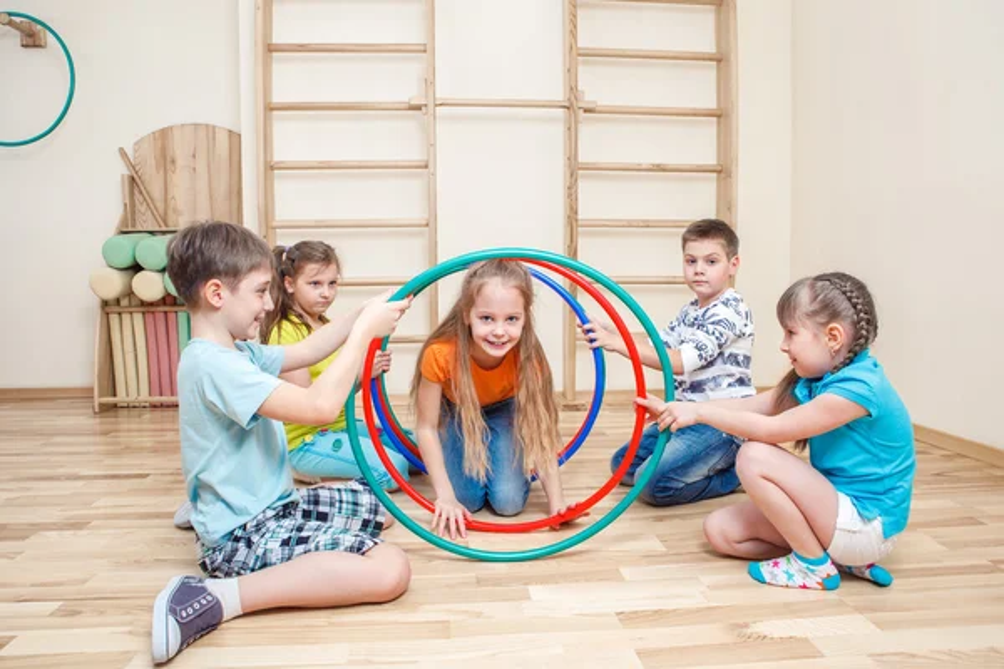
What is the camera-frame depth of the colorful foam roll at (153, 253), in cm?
364.3
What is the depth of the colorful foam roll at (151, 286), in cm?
364.3
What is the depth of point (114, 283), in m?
3.631
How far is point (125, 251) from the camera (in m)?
3.672
